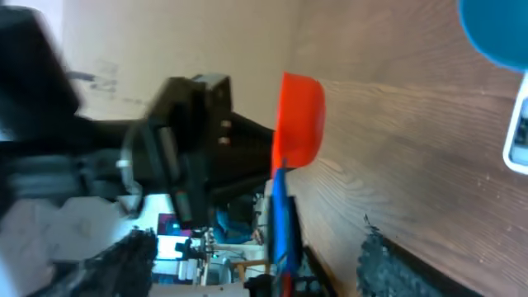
To grab the round deep blue bowl near <493, 19>, do I steer left or right?
Answer: Right
How far apart sideways are the gripper tips and the round orange plastic scoop near <298, 136>, and in what direction?
Answer: Right 0.8 inches
Forward distance along the gripper's pointing direction, fingertips to the round orange plastic scoop near <298, 136>?
Answer: About 2.6 inches
In the direction the gripper is pointing, how far off is the round deep blue bowl near <493, 19>?
Answer: About 5.8 inches
